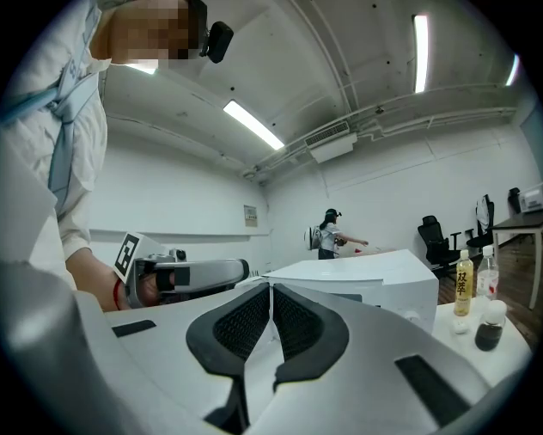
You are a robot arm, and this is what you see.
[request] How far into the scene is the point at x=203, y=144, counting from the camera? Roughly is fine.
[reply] 78 in
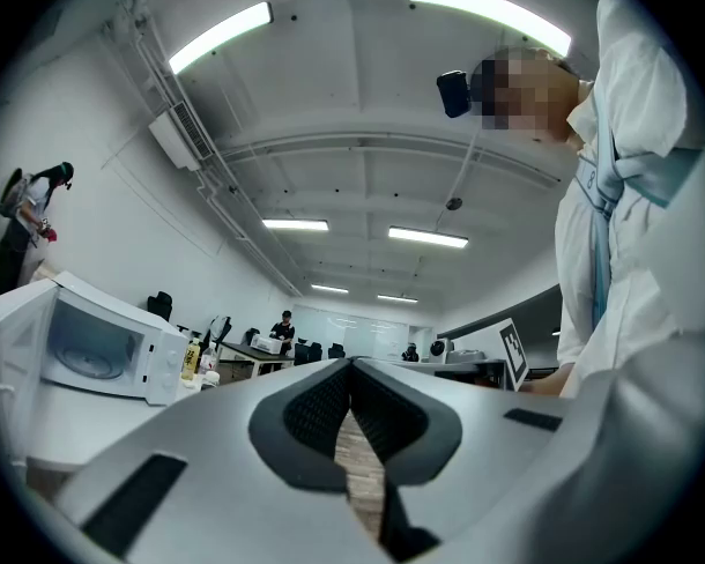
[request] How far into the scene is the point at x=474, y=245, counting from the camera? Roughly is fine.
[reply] 132 in
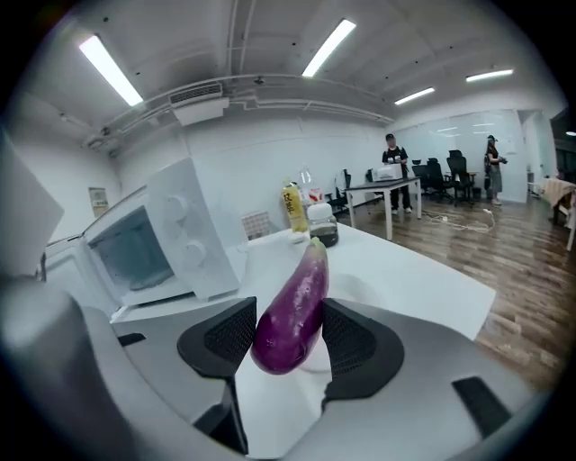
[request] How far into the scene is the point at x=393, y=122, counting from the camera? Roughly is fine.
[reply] 127 in
